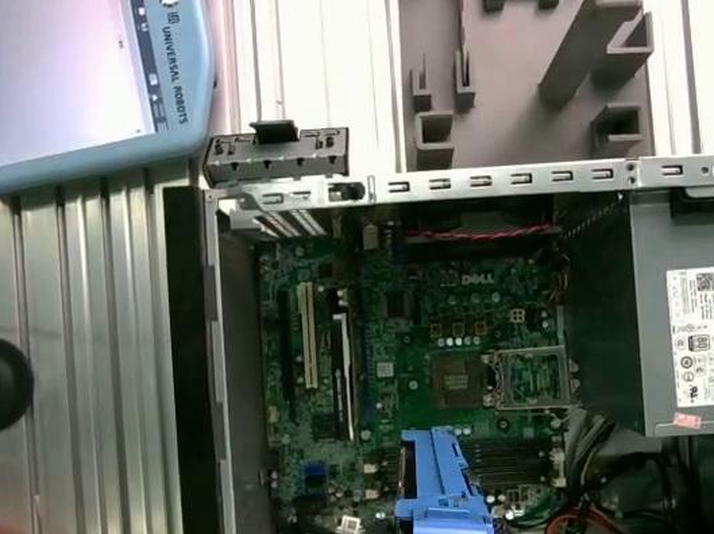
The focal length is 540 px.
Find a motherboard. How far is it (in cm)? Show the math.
Pixel: (385, 343)
Edge pixels: (267, 386), (565, 363)
Apparent size = sqrt((565 - 267)^2 + (386 - 363)^2) = 299 px
Actual size: about 24.4 cm
Depth = focal length * actual size / apparent size = 540 * 24.4 / 299 = 44.1 cm
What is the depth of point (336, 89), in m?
0.461
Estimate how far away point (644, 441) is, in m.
0.445
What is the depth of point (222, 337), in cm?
29.2
